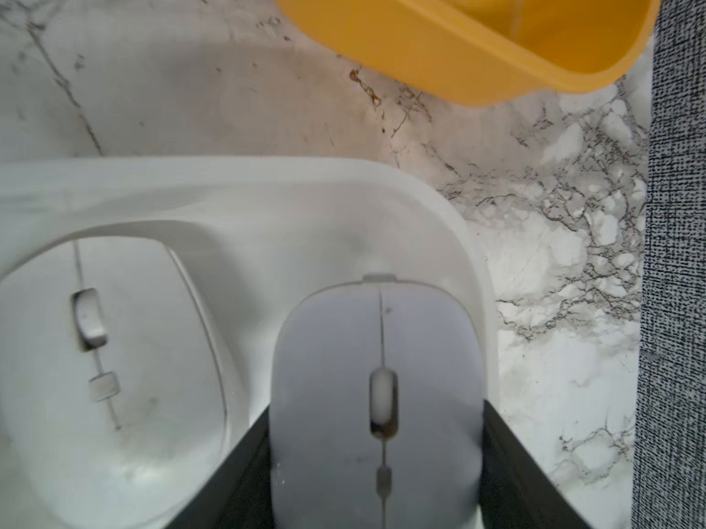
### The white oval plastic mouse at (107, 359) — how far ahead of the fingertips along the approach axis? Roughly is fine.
about 0.01 m

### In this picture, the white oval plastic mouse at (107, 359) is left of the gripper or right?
left

